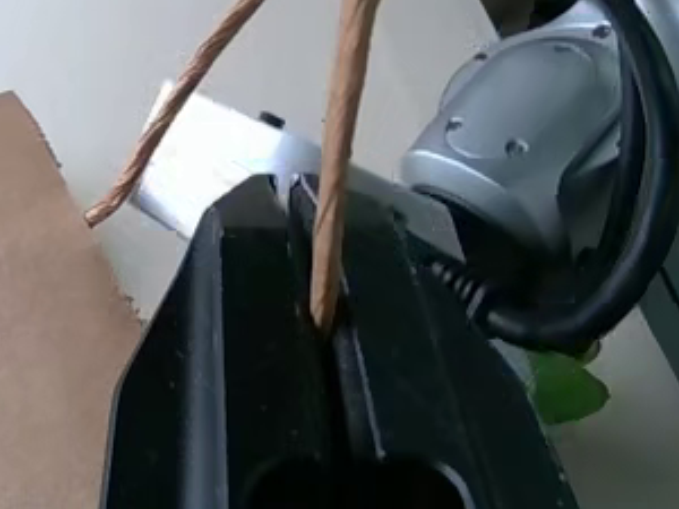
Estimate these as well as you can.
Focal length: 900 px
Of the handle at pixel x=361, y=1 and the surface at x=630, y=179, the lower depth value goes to the handle at pixel x=361, y=1.
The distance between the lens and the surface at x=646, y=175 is 180 millimeters.
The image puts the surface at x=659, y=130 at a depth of 175 millimeters.
